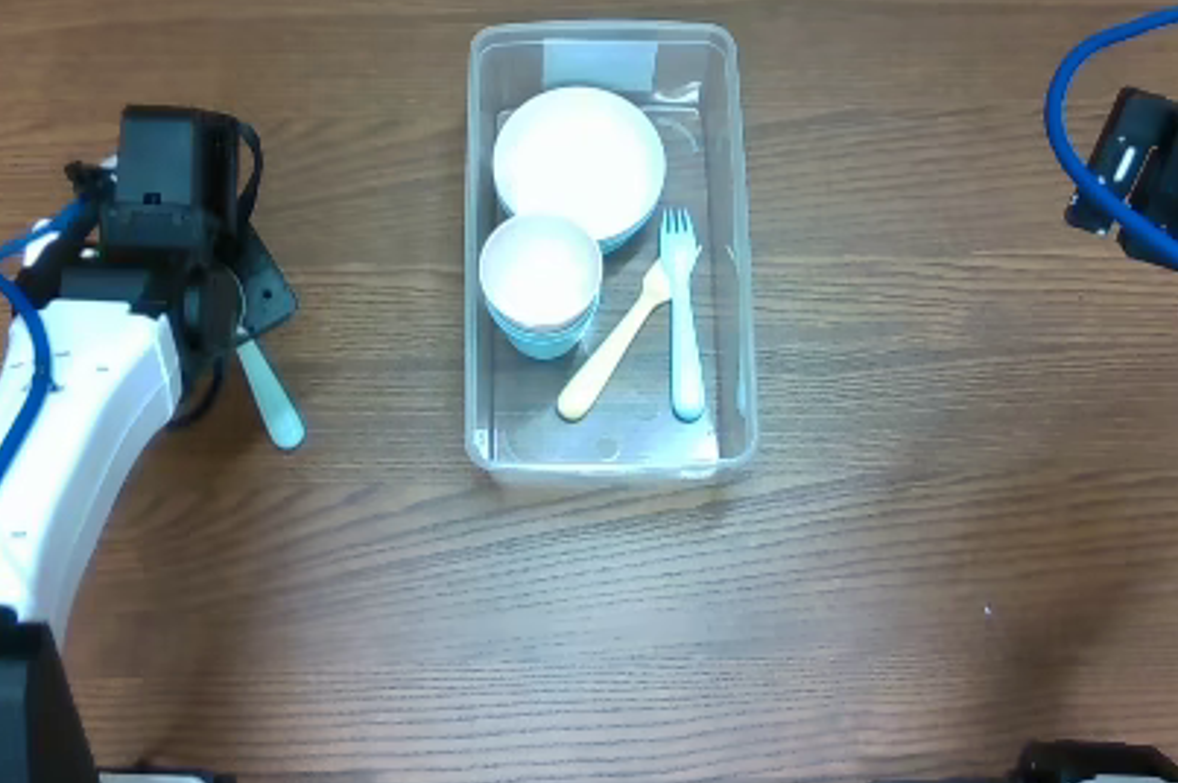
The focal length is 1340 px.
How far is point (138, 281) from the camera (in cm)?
58.4
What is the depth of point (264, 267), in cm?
77.8
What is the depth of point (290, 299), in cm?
78.1
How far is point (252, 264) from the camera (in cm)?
77.7
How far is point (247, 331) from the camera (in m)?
0.777
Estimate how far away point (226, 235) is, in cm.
77.5
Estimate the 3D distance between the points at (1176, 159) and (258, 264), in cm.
48.8
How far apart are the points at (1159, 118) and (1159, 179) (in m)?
0.031
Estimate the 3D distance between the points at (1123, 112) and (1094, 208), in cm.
4.8
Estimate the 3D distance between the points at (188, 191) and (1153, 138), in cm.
45.0
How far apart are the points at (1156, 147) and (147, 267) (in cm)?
44.8
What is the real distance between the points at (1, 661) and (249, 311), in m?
0.377
